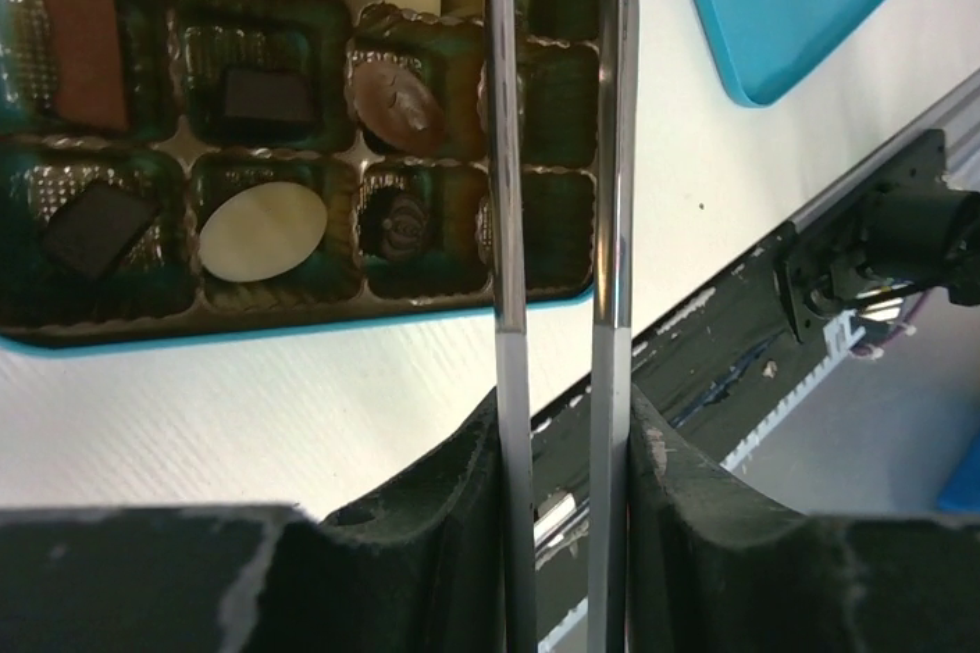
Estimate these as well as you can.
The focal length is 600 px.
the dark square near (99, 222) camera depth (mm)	152
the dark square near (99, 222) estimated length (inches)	0.9
